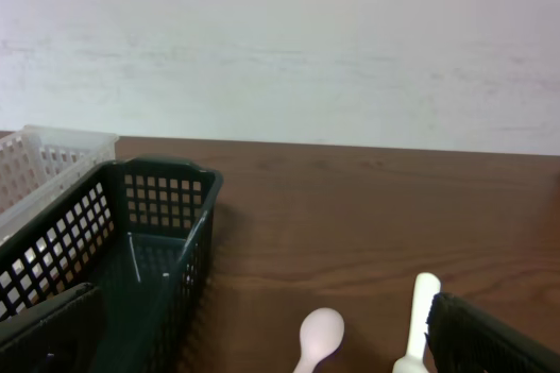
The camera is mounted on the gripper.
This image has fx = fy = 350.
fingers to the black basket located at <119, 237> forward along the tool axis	0.240 m.
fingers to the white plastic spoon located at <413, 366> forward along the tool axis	0.106 m.
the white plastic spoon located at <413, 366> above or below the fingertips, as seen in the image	Below.
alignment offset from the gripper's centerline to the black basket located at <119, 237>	0.156 m left and 0.128 m down.
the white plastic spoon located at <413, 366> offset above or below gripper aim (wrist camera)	0.154 m down.
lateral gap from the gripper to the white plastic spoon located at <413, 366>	0.111 m right.
